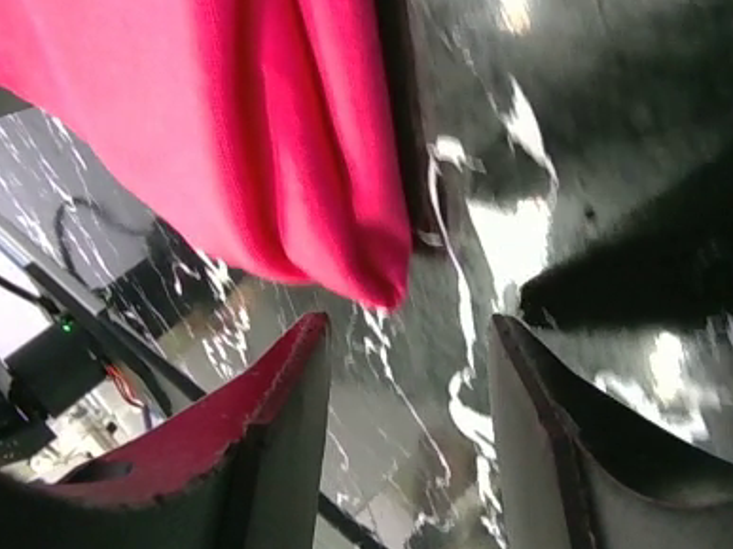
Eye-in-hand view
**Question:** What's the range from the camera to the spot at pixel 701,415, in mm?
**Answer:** 126 mm

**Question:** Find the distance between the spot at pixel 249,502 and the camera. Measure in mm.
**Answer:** 78 mm

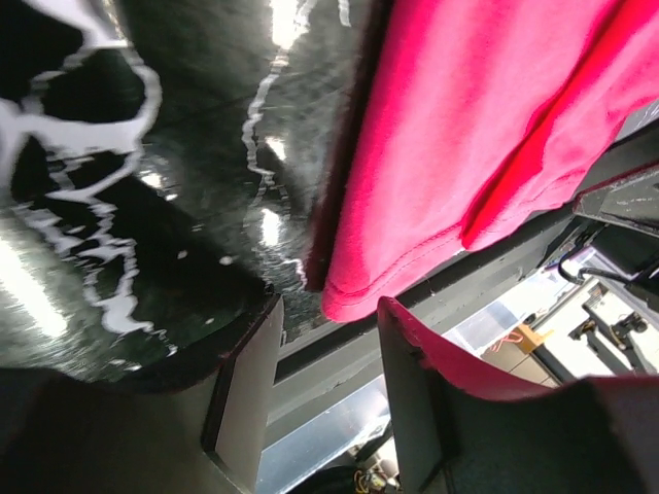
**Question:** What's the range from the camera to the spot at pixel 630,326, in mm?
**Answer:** 1364 mm

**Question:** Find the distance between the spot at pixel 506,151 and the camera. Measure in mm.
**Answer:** 162 mm

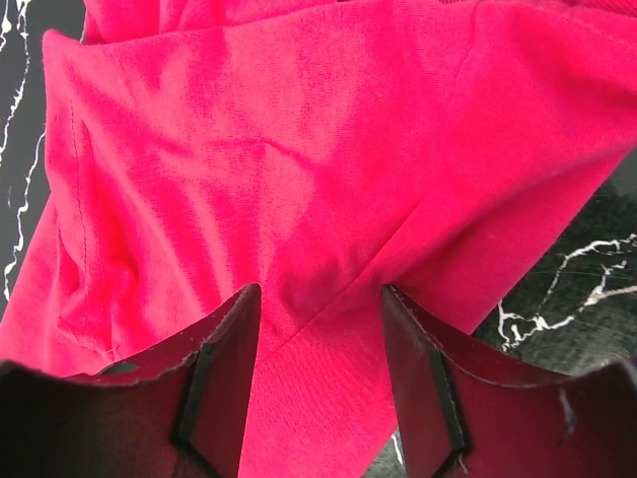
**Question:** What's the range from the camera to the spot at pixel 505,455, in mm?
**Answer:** 55 mm

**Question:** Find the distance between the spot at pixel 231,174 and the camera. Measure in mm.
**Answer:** 160 mm

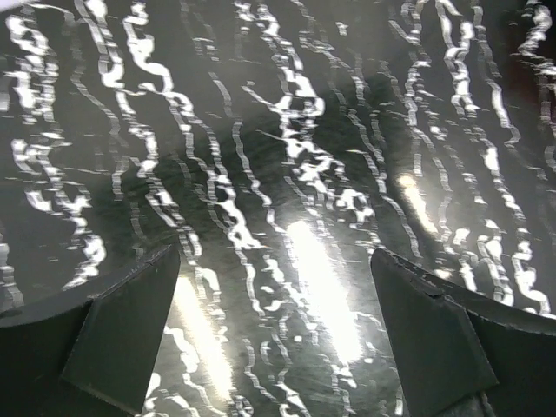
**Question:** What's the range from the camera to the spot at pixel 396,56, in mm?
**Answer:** 401 mm

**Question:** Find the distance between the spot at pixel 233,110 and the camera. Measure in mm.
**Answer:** 376 mm

